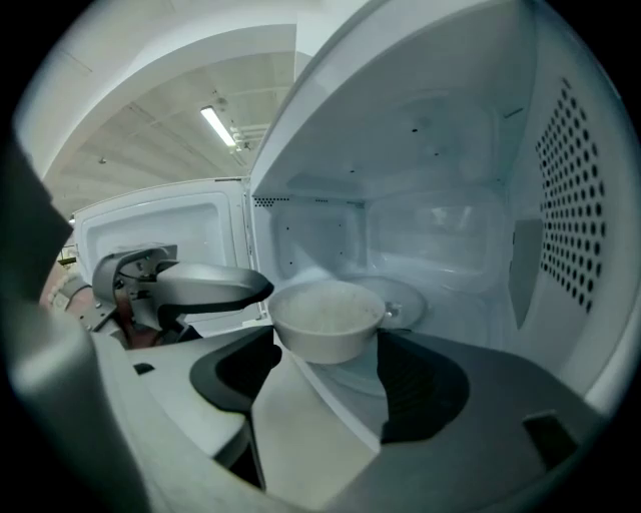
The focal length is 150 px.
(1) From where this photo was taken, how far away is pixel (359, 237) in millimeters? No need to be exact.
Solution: 351
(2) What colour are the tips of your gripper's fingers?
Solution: The tips of my gripper's fingers are black.
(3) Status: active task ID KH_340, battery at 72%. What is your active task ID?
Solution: My active task ID is KH_340.
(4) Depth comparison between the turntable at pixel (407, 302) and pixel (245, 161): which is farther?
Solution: pixel (245, 161)
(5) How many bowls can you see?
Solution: There is one bowl.
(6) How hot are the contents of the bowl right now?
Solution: I can't tell from a photo.
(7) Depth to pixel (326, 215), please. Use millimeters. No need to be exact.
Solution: 297
